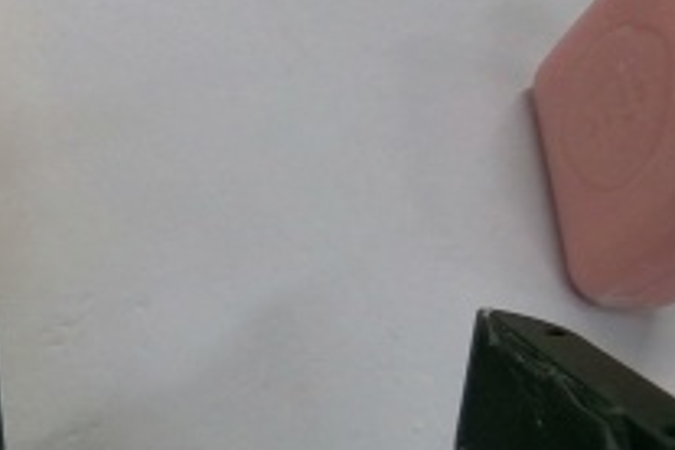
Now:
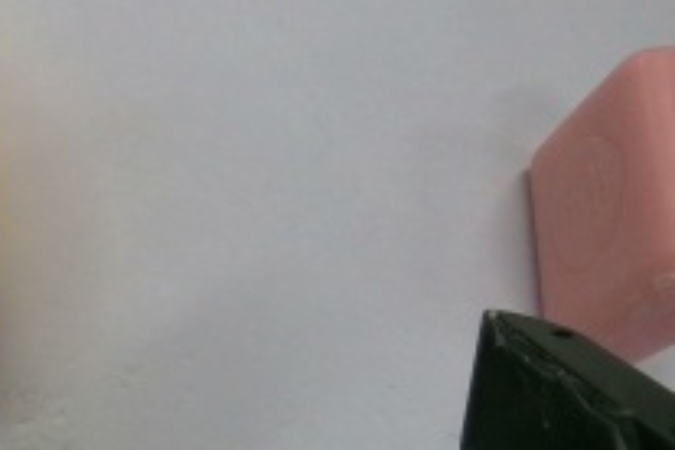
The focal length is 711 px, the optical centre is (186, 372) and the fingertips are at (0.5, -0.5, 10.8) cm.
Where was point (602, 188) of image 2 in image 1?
[637, 86]
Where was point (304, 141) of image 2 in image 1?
[271, 53]
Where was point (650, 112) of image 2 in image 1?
out of view
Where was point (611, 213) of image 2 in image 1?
[653, 112]
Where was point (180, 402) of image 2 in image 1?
[134, 362]
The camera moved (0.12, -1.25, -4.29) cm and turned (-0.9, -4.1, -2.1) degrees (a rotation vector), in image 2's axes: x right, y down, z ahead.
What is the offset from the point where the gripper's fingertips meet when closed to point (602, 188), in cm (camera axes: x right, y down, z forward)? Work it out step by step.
In image 1: (637, 86)
Lens distortion: small
Corrected for the turn = (637, 86) rotated by (0.9, 4.1, 2.1) degrees = (726, 77)
Disparity in x = 726 - 602 = 124 px
Pixels from centre = 726 - 186 = 540 px
Depth = (focal length * move right - pixels from centre * move ahead) / disparity = (711 * 0.12 - 540 * (-4.29)) / 124 = (85.32 - (-2316.6)) / 124 = 2401.92 / 124 = 19.4 cm
Right of the camera ≈ 11.5 cm
Down from the camera ≈ -5.1 cm
Offset = (right, down, depth) - fingertips = (11.5, -5.1, 19.4) - (0.5, -0.5, 10.8) = (11.0, -4.6, 8.6) cm
Between the fingers? no
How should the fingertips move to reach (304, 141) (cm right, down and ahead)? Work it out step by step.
In image 1: (271, 53)
Lens distortion: small
Corrected for the turn = (271, 53) rotated by (0.9, 4.1, 2.1) degrees = (336, 40)
Disparity in y = 40 - 141 = -101 px
Pixels from centre = 40 - 372 = -332 px
Depth = (focal length * move down - pixels from centre * move ahead) / disparity = (711 * (-1.25) - (-332) * (-4.29)) / (-101) = (-888.75 - 1424.28) / (-101) = -2313.03 / (-101) = 22.9 cm
Right of the camera = (x - centre x) * depth / focal length = (304 - 186) * 22.9 / 711 = 3.8 cm
Down from the camera = (y - centre y) * depth / focal length = (141 - 372) * 22.9 / 711 = -7.4 cm
Offset = (right, down, depth) - fingertips = (3.8, -7.4, 22.9) - (0.5, -0.5, 10.8) = (3.3, -6.9, 12.1) cm
Between the fingers? no
